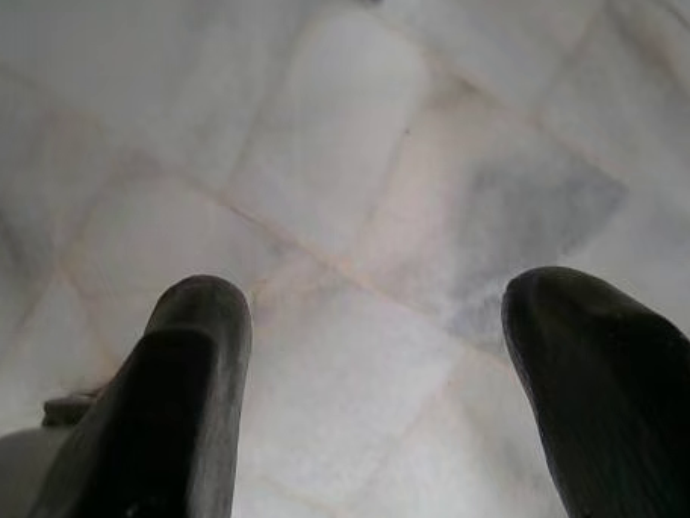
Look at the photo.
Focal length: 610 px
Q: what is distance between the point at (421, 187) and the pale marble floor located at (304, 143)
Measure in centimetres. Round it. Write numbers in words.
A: Thirteen centimetres
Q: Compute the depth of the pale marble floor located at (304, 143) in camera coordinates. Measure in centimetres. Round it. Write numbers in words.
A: Sixty-four centimetres
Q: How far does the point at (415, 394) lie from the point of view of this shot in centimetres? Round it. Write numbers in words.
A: Sixty-six centimetres
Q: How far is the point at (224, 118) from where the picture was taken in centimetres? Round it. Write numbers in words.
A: Sixty-three centimetres
